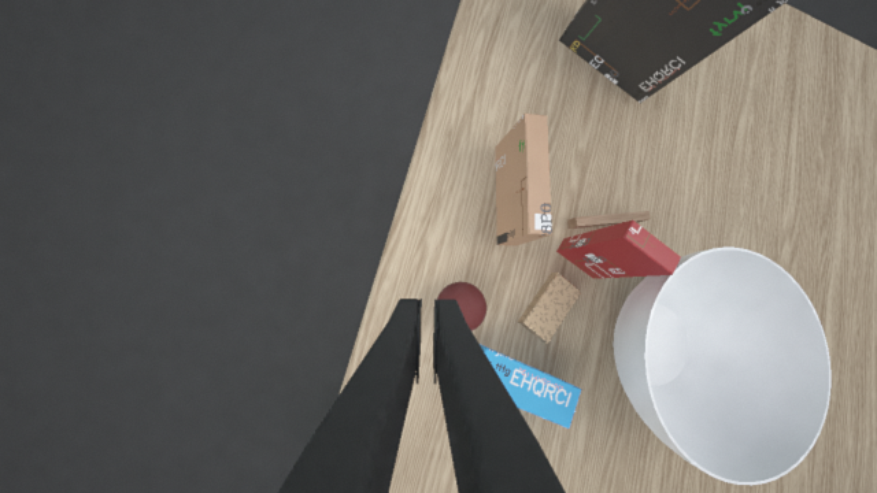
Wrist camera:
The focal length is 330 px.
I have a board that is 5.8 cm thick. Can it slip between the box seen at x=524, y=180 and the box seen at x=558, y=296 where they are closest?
No
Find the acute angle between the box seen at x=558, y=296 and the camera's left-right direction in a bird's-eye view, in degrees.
52
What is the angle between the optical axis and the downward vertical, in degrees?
14
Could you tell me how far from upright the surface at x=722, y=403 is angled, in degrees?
36
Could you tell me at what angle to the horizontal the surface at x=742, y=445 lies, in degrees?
71
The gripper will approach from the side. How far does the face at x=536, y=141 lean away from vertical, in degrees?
90
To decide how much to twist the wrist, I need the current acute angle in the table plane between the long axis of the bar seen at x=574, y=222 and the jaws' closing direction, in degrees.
8
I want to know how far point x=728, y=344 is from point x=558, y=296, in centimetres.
16.5
